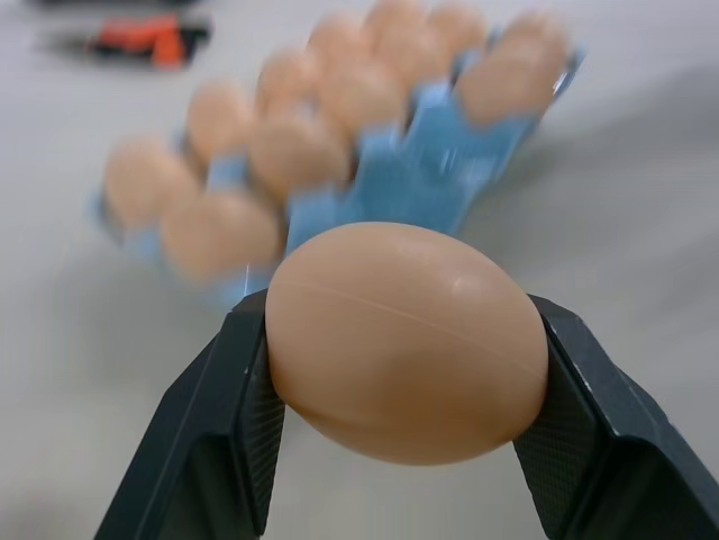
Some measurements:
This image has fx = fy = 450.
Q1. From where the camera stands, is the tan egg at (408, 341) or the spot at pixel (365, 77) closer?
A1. The tan egg at (408, 341) is nearer the lens.

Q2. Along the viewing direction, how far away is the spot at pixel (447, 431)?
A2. That's 6.7 cm.

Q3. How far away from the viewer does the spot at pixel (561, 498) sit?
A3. It's 6.7 cm away.

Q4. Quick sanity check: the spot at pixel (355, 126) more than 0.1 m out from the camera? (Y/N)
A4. Y

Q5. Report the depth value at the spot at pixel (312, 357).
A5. Around 6.9 cm.

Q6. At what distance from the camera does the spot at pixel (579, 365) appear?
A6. Roughly 6.7 cm.

